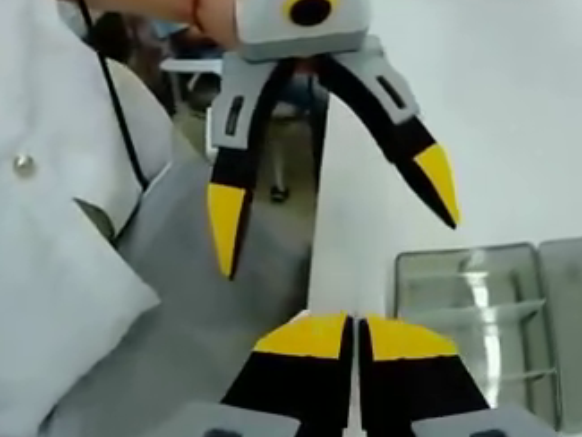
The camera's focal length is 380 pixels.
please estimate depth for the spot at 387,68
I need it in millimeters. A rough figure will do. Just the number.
216

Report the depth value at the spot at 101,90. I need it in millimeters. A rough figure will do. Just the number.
216

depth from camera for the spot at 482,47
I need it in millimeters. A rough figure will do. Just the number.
454

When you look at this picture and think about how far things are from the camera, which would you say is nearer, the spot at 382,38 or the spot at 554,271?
spot at 554,271

